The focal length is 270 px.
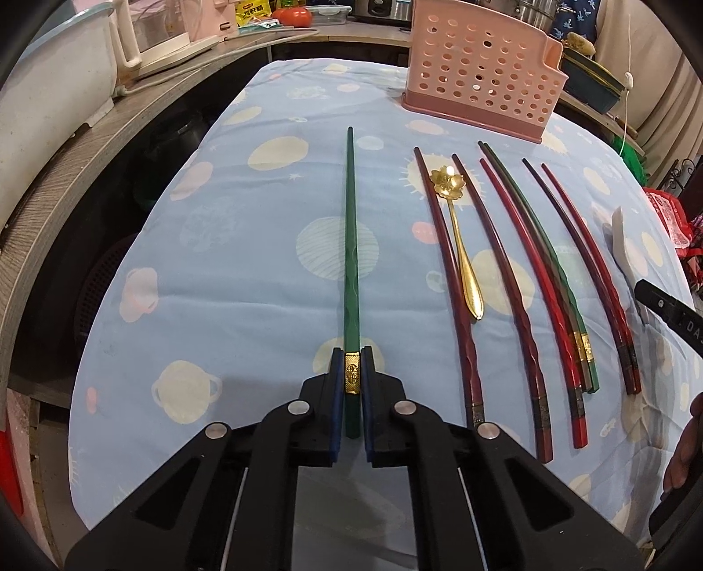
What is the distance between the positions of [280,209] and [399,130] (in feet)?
0.479

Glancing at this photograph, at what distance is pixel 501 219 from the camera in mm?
174

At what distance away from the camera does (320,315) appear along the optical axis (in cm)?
13.7

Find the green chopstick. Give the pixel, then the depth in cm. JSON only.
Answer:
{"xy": [350, 246], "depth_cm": 15.7}

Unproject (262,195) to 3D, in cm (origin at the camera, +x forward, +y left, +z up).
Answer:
(18.0, 6.4, 6.5)

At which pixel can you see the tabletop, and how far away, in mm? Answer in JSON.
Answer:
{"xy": [220, 272], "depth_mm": 148}

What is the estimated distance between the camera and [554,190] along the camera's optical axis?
7.83 inches

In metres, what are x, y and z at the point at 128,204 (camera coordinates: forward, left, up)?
(0.434, 0.502, 0.182)

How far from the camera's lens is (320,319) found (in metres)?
0.136

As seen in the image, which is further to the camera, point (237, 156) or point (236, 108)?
point (236, 108)

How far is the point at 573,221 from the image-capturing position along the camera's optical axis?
180 mm

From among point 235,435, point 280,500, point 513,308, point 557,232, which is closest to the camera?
point 280,500

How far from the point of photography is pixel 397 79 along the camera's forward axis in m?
0.312

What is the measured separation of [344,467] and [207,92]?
623 mm

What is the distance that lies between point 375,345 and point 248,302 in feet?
0.234

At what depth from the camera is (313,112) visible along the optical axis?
0.247m

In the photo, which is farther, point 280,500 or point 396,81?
point 396,81

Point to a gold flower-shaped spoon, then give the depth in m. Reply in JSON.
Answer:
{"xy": [459, 237], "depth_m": 0.164}

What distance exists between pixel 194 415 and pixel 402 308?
12.3 centimetres

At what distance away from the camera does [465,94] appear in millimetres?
222
